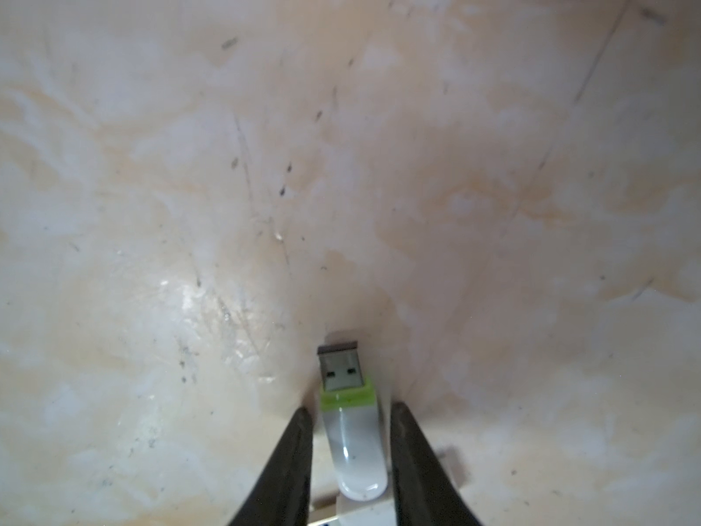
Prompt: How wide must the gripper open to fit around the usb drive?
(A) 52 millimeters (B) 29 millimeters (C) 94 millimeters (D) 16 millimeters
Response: (D) 16 millimeters

